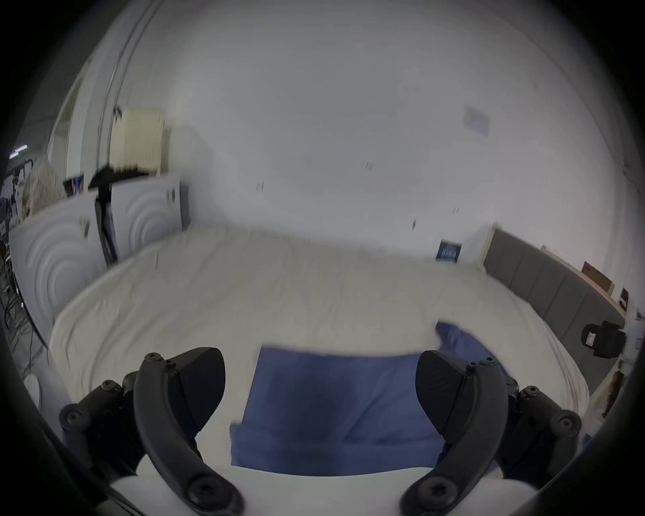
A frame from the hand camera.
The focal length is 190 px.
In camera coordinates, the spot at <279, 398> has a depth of 0.284 meters.
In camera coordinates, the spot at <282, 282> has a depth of 0.629 meters.
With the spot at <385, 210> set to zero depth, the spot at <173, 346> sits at -0.752 meters.
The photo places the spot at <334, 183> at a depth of 1.044 meters.
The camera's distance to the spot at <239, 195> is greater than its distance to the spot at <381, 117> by 0.276 meters.
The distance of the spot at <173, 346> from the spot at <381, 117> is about 1.315 meters.
